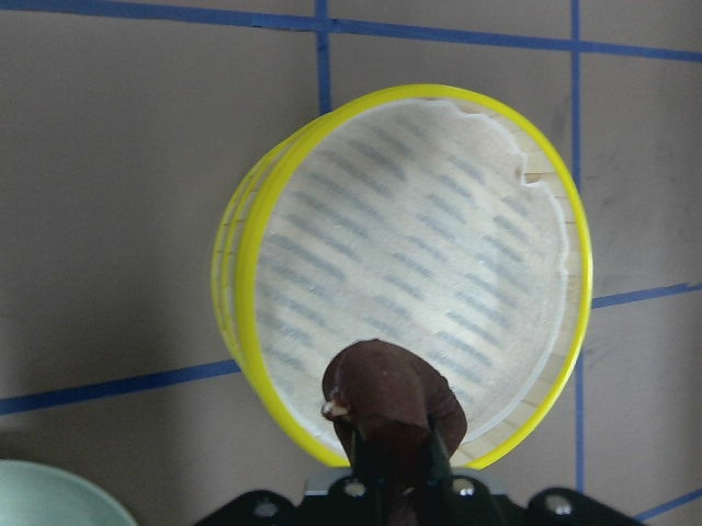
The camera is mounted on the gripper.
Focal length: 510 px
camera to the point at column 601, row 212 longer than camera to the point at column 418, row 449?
Yes
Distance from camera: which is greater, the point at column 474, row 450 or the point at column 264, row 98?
The point at column 264, row 98
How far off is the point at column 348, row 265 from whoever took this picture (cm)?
29.3 centimeters
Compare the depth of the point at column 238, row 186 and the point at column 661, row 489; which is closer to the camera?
The point at column 238, row 186
